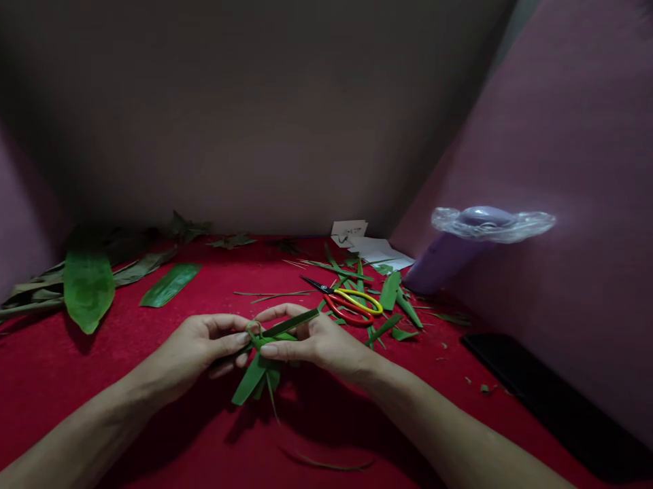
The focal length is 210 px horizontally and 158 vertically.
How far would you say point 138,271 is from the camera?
13.52 inches

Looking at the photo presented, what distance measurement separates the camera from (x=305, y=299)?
0.391 m

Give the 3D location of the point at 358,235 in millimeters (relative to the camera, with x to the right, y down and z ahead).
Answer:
(87, -35, 687)

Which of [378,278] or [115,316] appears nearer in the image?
[115,316]

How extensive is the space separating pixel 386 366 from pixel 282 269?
295 mm

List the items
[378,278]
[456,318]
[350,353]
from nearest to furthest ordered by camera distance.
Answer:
[350,353]
[456,318]
[378,278]

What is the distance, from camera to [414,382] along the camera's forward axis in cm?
22.5

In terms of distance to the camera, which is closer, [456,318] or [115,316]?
[115,316]

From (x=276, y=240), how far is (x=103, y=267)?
0.385m

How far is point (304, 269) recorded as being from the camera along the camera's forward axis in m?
0.479

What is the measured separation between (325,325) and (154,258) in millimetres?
393

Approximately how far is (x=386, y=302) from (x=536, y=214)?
0.270 metres

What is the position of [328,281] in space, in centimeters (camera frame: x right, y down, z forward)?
(0.1, 10.2, 45.9)

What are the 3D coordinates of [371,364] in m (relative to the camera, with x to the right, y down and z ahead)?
(0.038, 0.147, 0.212)

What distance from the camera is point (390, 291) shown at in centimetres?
45.2

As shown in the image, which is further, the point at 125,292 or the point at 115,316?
the point at 125,292

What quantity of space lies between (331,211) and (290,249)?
0.196 m

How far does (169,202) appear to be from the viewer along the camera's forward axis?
1.494 ft

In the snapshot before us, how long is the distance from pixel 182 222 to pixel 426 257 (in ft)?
1.832

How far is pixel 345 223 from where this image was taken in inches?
25.96

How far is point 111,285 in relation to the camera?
0.293 metres

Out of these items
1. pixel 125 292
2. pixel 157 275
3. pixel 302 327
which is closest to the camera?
pixel 302 327

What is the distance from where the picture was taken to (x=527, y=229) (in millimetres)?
382
